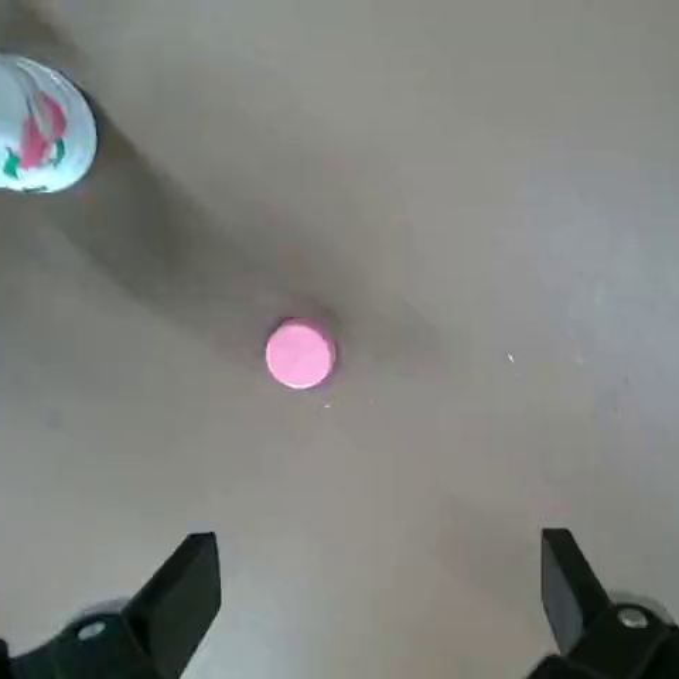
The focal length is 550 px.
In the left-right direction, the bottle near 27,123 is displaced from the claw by 17.0 cm left.
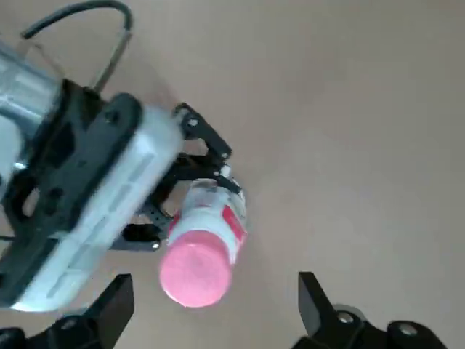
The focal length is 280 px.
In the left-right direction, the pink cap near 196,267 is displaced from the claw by 1.1 cm left.
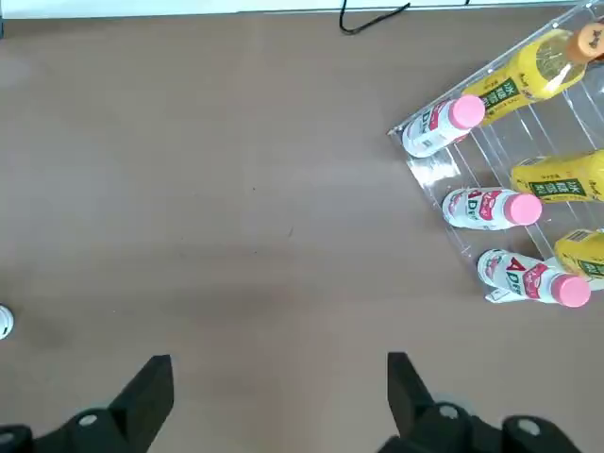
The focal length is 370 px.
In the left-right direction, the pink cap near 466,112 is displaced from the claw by 20.4 cm right.
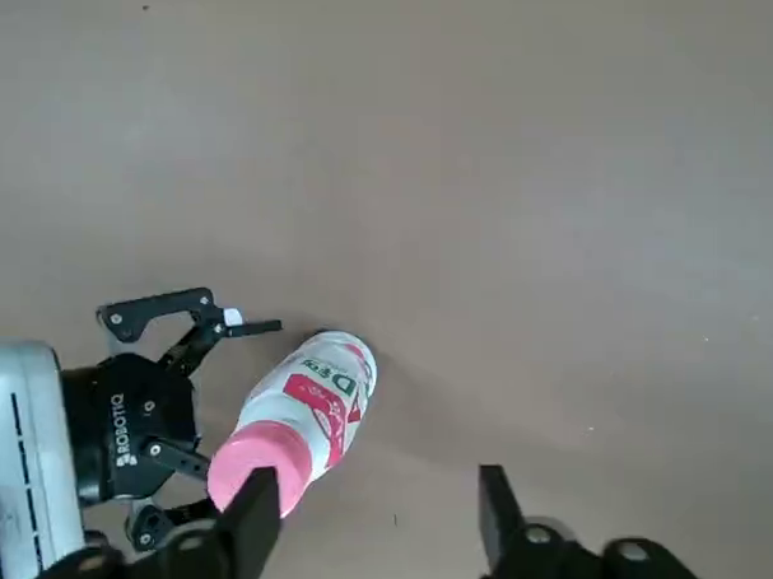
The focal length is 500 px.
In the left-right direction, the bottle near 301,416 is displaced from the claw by 4.0 cm left.
